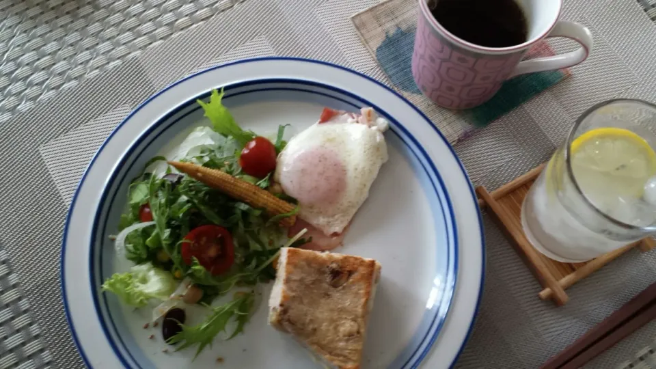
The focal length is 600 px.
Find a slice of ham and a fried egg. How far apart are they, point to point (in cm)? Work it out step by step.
Slice of ham: at (316, 236), depth ≈ 36.6 cm
Fried egg: at (333, 167), depth ≈ 36.7 cm
Gap across the image ≈ 4.3 cm
Depth gap = 36.7 - 36.6 = 0.1 cm
Total distance = sqrt(gap across the image^2 + depth gap^2) = sqrt(4.3^2 + 0.1^2) = 4.3 cm
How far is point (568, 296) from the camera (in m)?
0.358
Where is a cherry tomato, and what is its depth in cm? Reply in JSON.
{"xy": [209, 248], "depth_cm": 34.7}
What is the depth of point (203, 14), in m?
0.420
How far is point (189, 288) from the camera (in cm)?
34.7
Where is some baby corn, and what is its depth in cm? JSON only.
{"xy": [238, 190], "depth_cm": 35.5}
